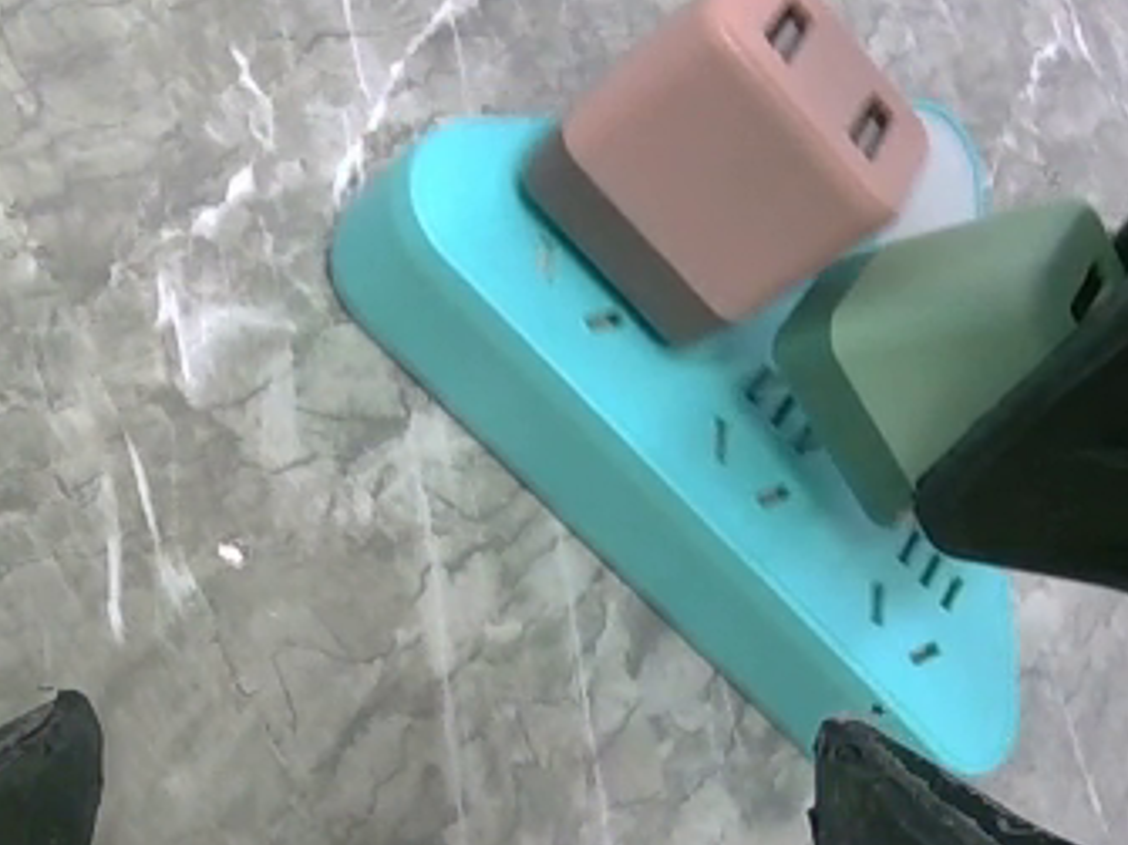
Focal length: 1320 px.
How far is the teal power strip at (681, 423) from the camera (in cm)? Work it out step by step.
Actual size ≈ 14.7 cm
Opposite edges: (403, 155), (1011, 742)
Apparent size = sqrt((1011 - 403)^2 + (742 - 155)^2) = 845 px
Depth = focal length * actual size / apparent size = 1320 * 14.7 / 845 = 23.0 cm
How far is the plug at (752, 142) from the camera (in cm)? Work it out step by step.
Actual size ≈ 5.0 cm
Opposite edges: (597, 270), (865, 50)
Apparent size = sqrt((865 - 597)^2 + (270 - 50)^2) = 347 px
Depth = focal length * actual size / apparent size = 1320 * 5.0 / 347 = 19.0 cm
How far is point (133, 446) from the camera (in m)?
0.191
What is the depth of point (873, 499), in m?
0.210
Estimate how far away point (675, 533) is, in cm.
22.0
